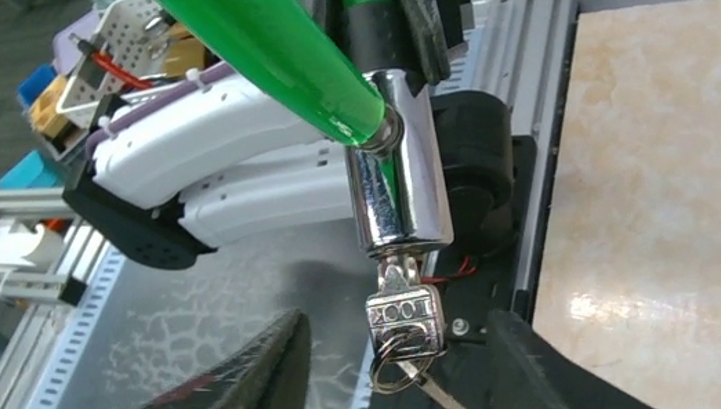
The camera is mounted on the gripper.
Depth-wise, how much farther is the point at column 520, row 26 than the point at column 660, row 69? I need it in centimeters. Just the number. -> 10.4
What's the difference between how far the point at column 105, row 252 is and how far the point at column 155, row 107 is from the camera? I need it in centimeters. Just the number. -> 30.4
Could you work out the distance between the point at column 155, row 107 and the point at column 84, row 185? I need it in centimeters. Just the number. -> 8.2
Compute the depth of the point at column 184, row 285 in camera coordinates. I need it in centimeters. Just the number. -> 64.0
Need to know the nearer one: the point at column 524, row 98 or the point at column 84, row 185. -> point at column 84, row 185
